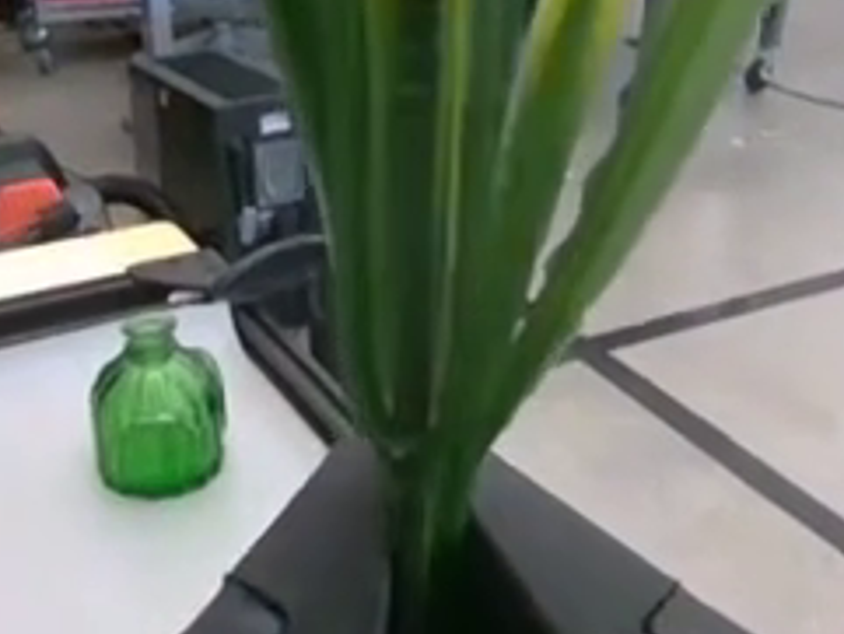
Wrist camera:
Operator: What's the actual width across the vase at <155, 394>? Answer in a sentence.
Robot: I'd put it at 6.3 cm.
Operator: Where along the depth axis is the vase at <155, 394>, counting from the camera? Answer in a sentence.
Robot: I'd say 54.3 cm.
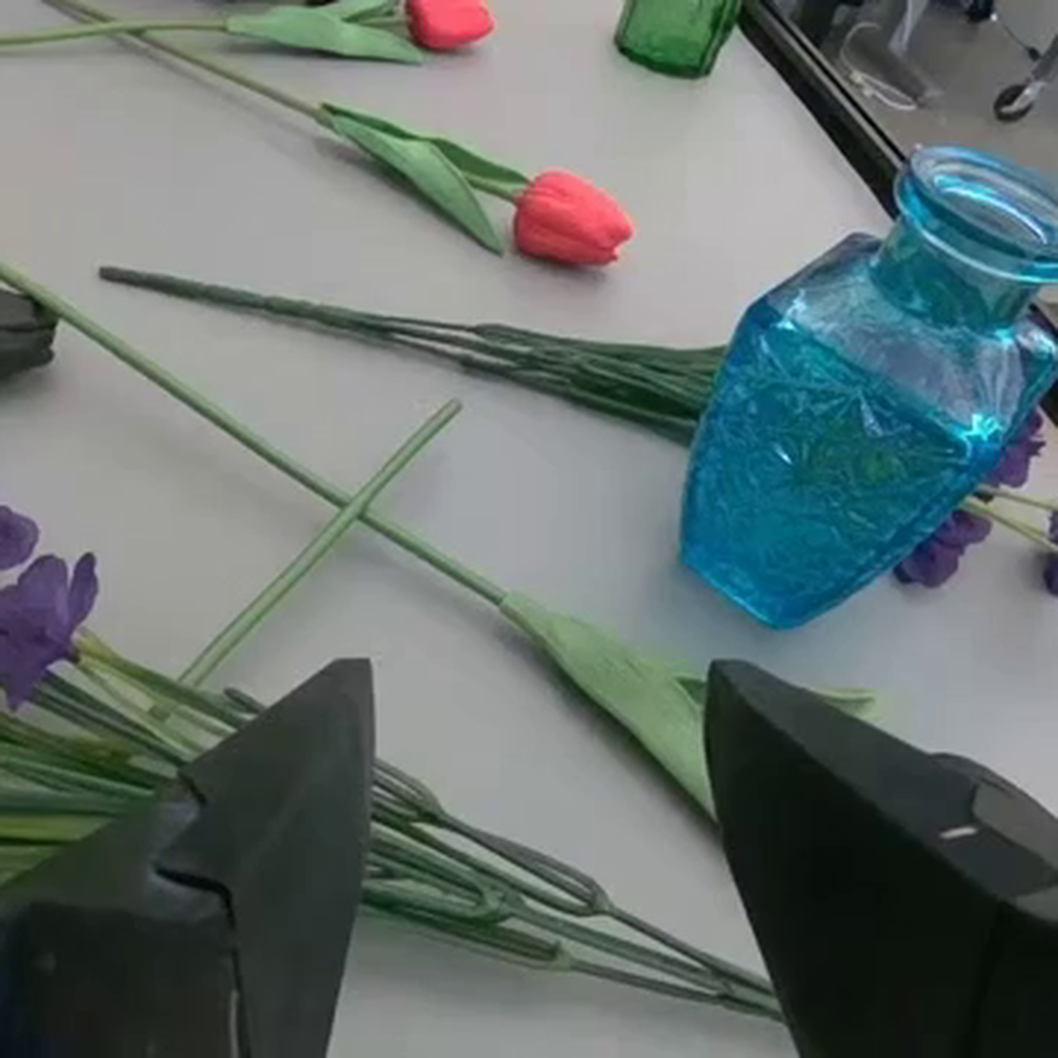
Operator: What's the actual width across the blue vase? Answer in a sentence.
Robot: I'd put it at 6.5 cm.
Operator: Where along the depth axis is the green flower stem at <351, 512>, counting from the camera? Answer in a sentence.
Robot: I'd say 26.1 cm.
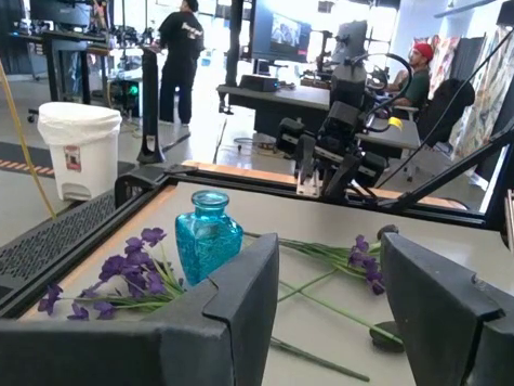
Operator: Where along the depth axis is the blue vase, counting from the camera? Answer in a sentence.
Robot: I'd say 42.3 cm.
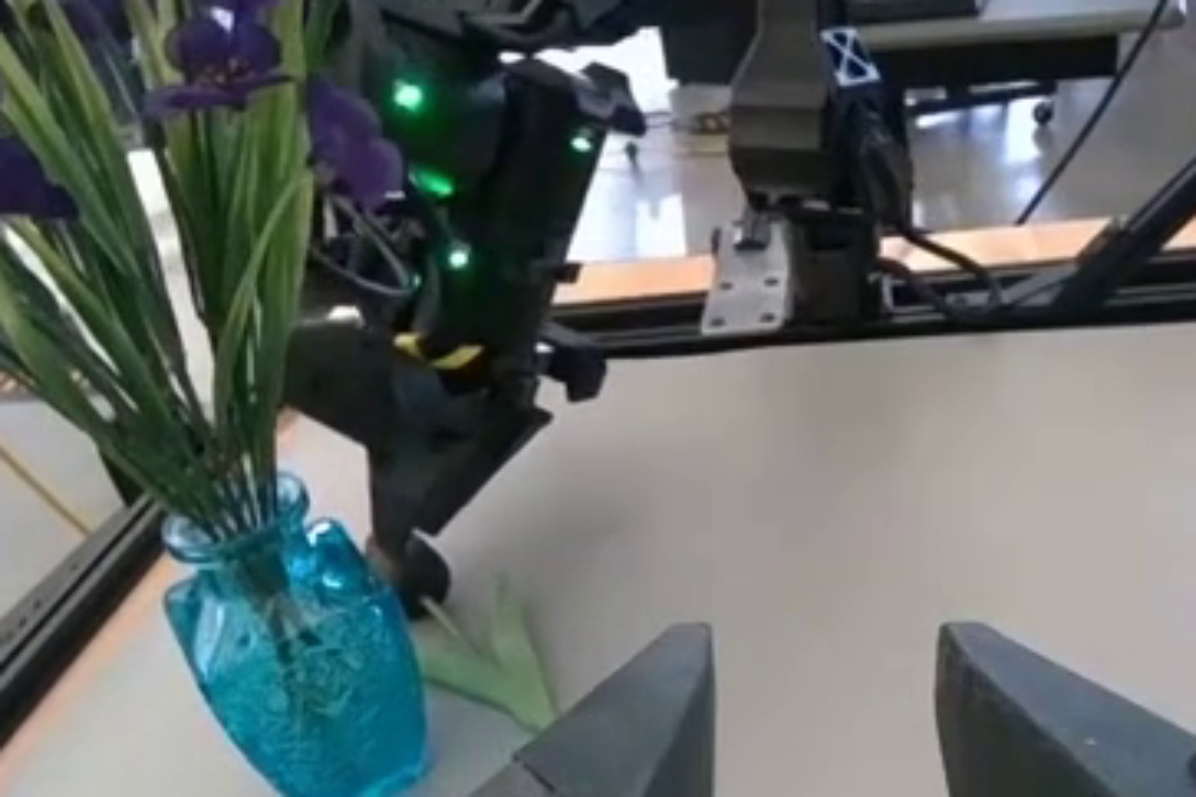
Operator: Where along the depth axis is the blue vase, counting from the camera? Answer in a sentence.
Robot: I'd say 34.9 cm.
